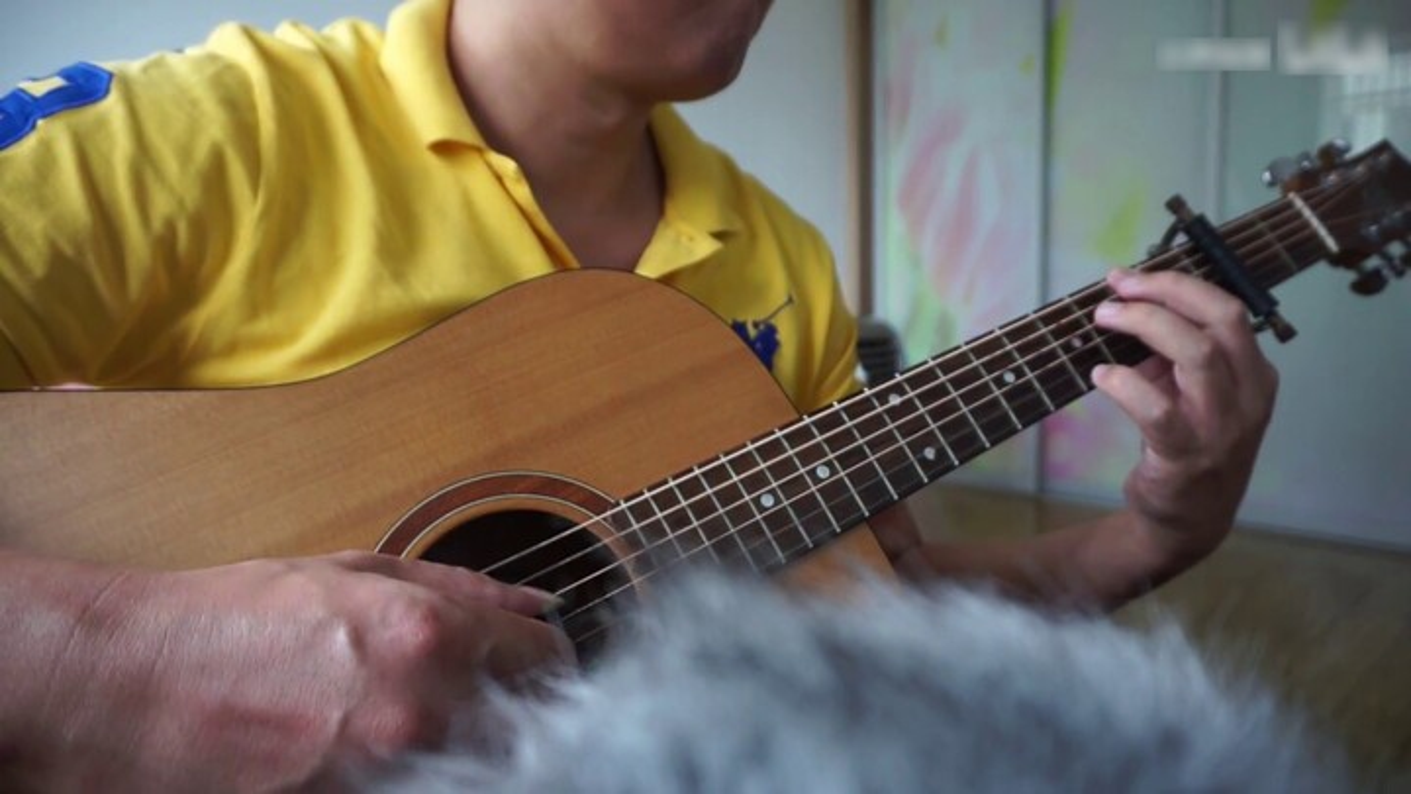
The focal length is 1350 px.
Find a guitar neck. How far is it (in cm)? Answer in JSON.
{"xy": [924, 420], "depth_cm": 78.6}
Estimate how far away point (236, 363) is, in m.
0.748
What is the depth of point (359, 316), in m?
0.757
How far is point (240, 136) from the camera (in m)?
0.745
